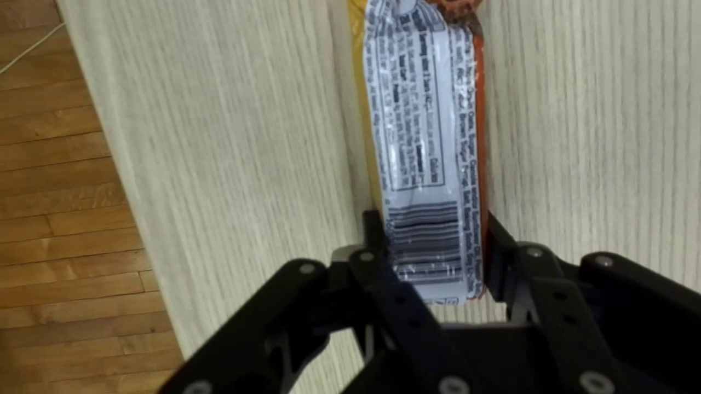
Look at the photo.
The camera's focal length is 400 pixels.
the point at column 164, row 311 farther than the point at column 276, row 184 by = 86.7 cm
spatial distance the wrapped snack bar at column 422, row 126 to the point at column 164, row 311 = 109.3 cm
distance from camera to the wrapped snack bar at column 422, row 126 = 13.5 cm
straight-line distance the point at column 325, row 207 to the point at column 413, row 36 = 7.9 cm
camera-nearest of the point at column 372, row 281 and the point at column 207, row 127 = The point at column 372, row 281
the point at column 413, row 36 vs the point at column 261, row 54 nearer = The point at column 413, row 36
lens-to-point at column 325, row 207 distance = 17.4 cm
